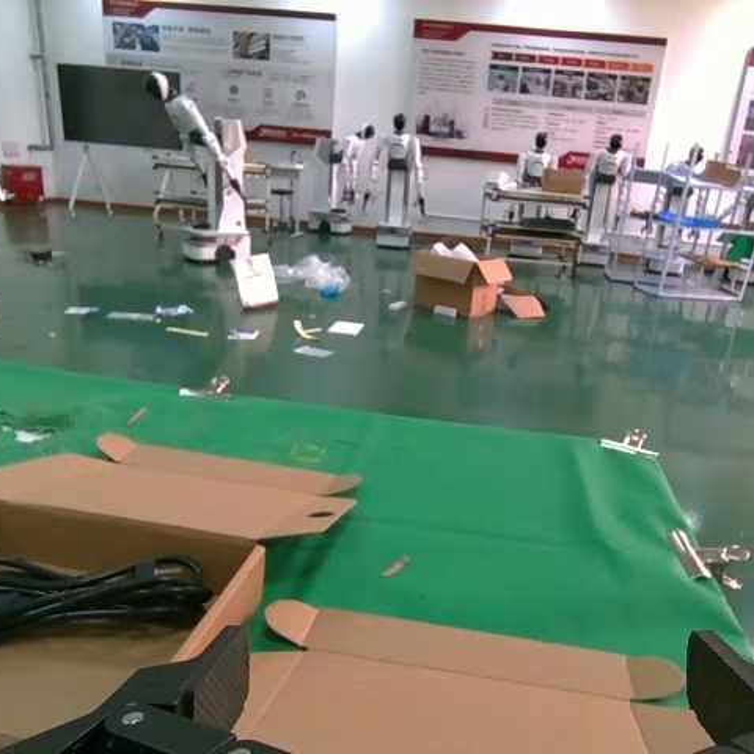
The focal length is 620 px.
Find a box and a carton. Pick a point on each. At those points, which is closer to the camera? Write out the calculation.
Box: at (68, 509), depth ≈ 50.1 cm
Carton: at (462, 283), depth ≈ 452.7 cm
Compare the depths: 50.1 < 452.7
Closer to the camera: box
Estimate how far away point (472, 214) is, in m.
6.754
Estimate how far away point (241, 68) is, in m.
6.482
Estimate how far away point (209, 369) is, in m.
3.217
